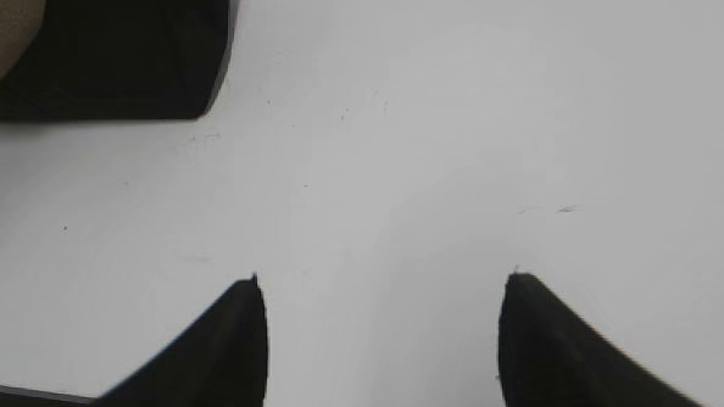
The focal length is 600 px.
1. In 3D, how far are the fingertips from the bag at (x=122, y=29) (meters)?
Roughly 0.326 m.
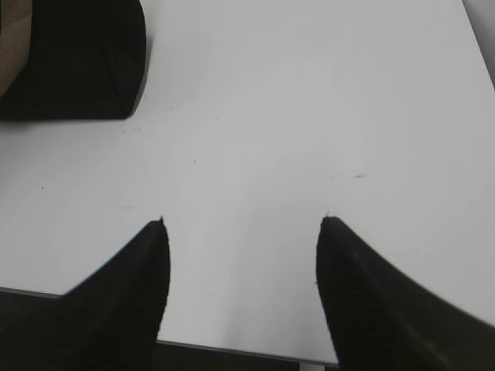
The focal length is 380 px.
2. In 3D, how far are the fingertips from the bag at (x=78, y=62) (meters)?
Roughly 0.322 m.
